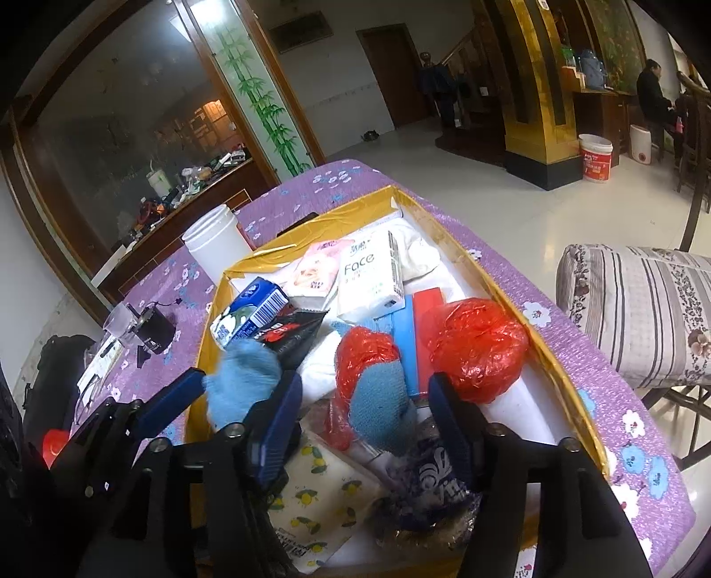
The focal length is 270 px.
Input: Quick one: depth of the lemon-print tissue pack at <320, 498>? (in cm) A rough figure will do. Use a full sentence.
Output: The lemon-print tissue pack at <320, 498> is at a depth of 10 centimetres.
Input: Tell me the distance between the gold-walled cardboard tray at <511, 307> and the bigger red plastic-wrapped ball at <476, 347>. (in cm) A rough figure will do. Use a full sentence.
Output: The bigger red plastic-wrapped ball at <476, 347> lies at a distance from the gold-walled cardboard tray at <511, 307> of about 3 centimetres.
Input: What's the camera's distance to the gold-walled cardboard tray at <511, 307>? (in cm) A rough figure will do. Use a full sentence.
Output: The estimated depth of the gold-walled cardboard tray at <511, 307> from the camera is 13 centimetres.
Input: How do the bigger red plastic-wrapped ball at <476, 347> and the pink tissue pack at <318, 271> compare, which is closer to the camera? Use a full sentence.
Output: Looking at the bigger red plastic-wrapped ball at <476, 347> and the pink tissue pack at <318, 271>, what sits nearer the lens is the bigger red plastic-wrapped ball.
